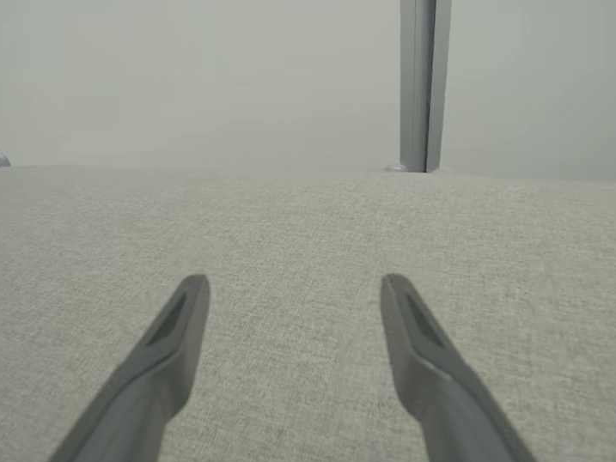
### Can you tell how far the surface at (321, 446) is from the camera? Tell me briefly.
The surface at (321, 446) has a depth from the camera of 142 millimetres.

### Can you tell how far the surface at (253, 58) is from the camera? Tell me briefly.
The surface at (253, 58) has a depth from the camera of 653 millimetres.

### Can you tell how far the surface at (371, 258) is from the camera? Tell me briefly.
The surface at (371, 258) has a depth from the camera of 237 millimetres.

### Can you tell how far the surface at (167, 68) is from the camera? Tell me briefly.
The surface at (167, 68) has a depth from the camera of 712 millimetres.

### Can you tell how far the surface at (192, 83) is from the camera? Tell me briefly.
The surface at (192, 83) has a depth from the camera of 709 millimetres.

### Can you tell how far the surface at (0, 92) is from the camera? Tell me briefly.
The surface at (0, 92) has a depth from the camera of 877 millimetres.

